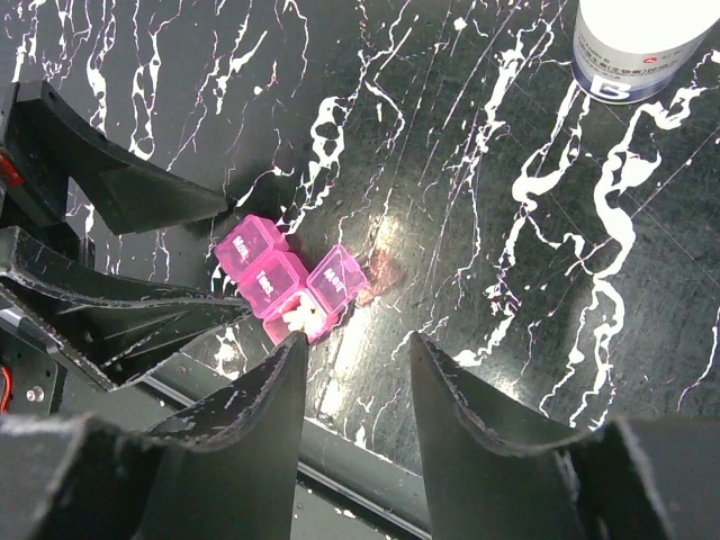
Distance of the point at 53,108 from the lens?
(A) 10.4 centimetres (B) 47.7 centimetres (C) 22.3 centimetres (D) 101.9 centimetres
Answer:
C
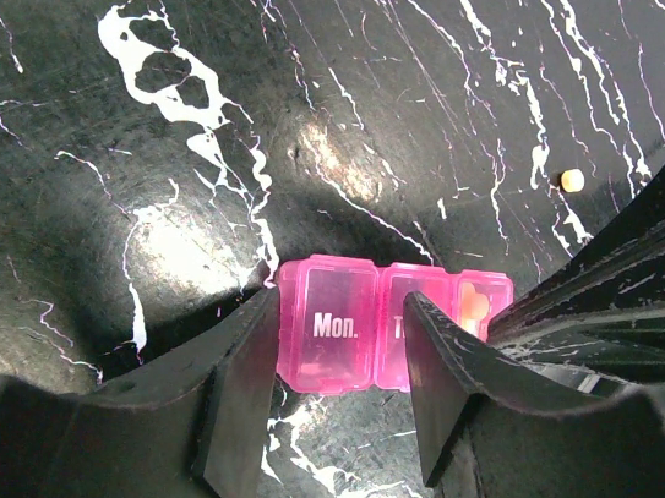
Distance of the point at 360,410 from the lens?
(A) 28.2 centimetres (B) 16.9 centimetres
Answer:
B
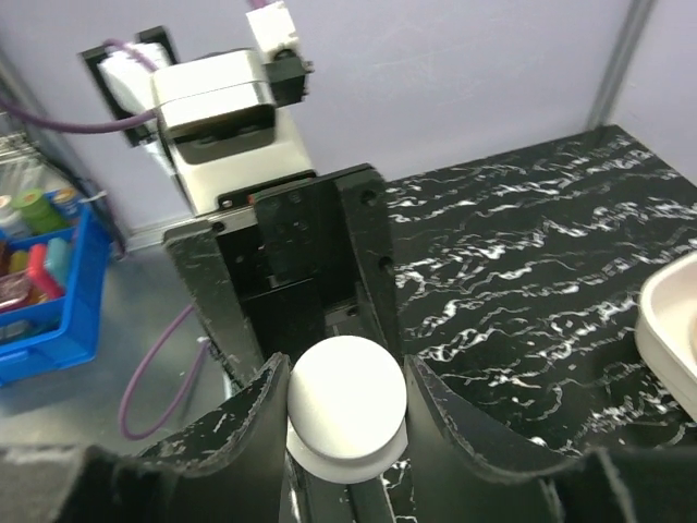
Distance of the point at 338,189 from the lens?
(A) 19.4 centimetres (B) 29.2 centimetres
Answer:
A
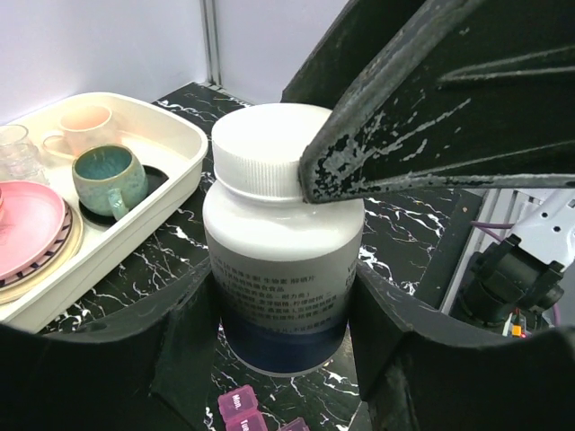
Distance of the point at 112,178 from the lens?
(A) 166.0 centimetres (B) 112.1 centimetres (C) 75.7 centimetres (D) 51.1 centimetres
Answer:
D
